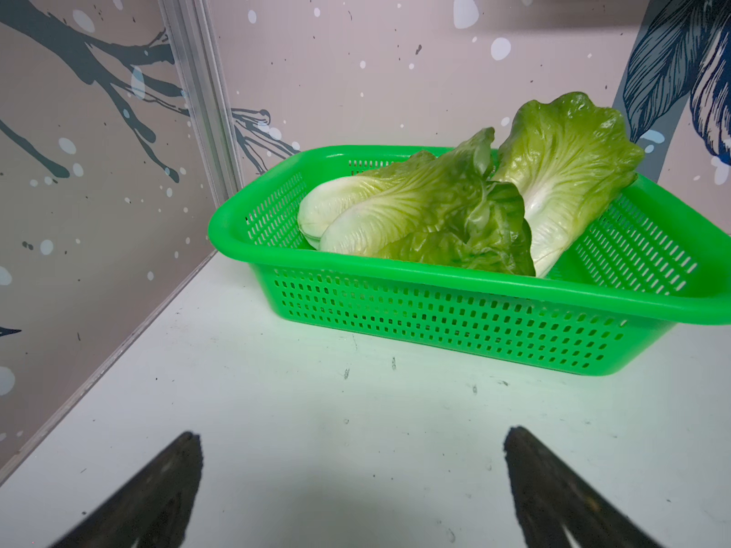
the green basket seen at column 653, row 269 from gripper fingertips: 0.283 metres.
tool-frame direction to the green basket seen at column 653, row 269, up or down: Down.
